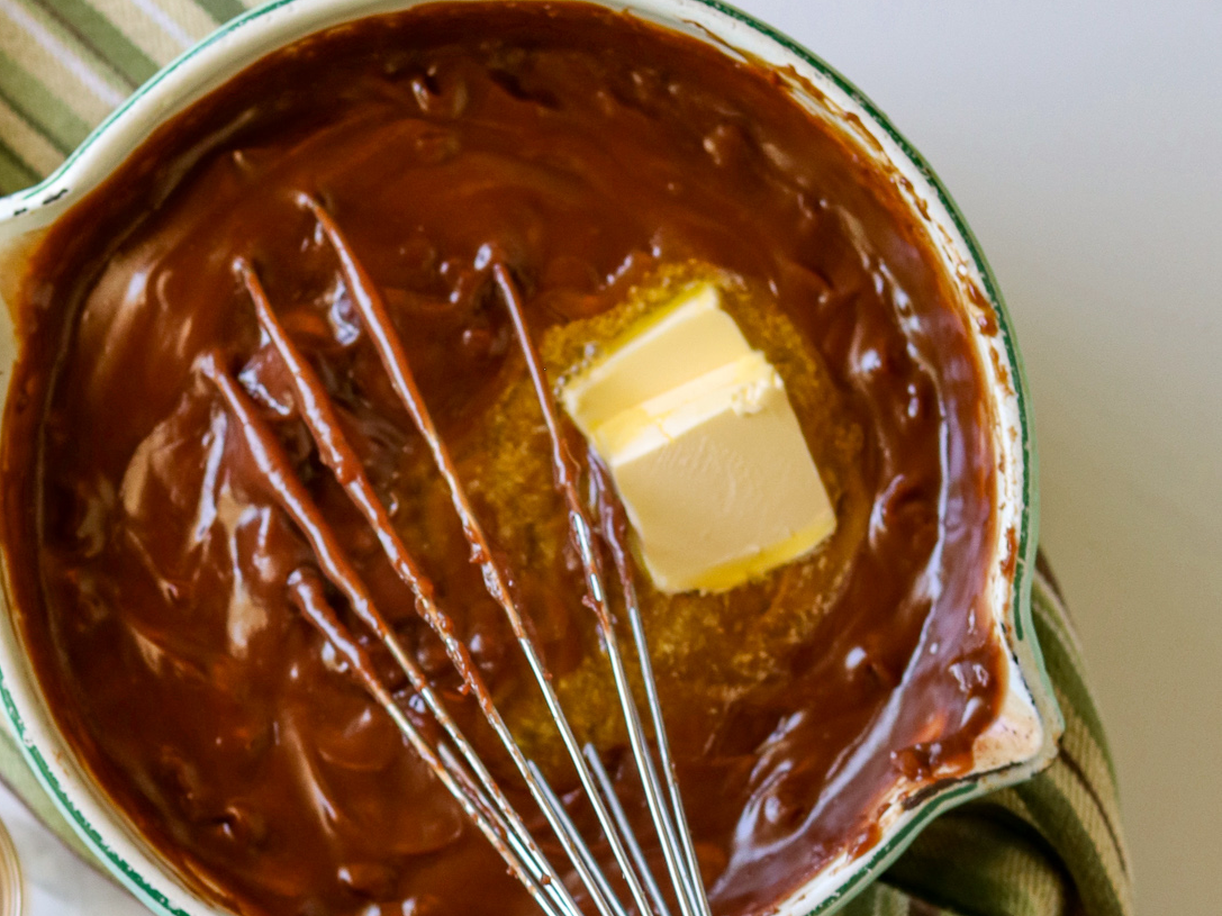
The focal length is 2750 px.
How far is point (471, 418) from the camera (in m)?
0.48
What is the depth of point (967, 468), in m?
0.48
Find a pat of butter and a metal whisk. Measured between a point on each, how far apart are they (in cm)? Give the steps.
Pat of butter: pixel (700, 450), depth ≈ 46.2 cm
Metal whisk: pixel (615, 912), depth ≈ 44.1 cm
Offset across the image ≈ 7.8 cm
Depth offset = 46.2 - 44.1 = 2.1 cm
Total distance = √(offset across the image² + depth offset²) = √(7.8² + 2.1²) = 8.1 cm
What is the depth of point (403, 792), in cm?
48.0
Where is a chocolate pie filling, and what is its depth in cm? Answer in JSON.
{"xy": [586, 259], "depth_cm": 47.9}
